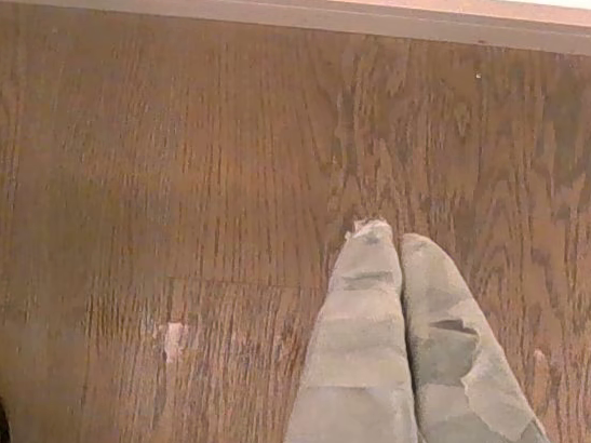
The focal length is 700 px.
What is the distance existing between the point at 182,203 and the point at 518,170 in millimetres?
288

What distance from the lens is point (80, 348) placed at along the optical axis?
22.94 inches

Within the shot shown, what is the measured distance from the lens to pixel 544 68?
603 millimetres

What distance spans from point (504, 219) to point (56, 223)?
0.378 meters

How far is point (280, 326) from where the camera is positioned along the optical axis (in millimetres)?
582

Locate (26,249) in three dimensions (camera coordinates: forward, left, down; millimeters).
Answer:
(593, 225, 24)

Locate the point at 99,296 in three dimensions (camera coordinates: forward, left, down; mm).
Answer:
(588, 164, 64)

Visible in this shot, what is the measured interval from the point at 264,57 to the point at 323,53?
5.1 cm

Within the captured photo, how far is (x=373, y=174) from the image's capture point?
59.6 cm

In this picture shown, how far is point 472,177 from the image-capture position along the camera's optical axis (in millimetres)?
594

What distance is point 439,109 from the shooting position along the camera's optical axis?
601mm

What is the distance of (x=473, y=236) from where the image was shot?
0.588 metres

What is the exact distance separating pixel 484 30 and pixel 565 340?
27.0 cm

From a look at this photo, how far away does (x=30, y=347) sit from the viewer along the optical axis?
0.583 meters

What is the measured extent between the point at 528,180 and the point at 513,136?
4.0cm

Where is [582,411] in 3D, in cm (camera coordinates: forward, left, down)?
(57.0, -24.6, 16.2)

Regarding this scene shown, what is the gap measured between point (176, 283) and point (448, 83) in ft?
0.944

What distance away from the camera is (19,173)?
1.972 ft
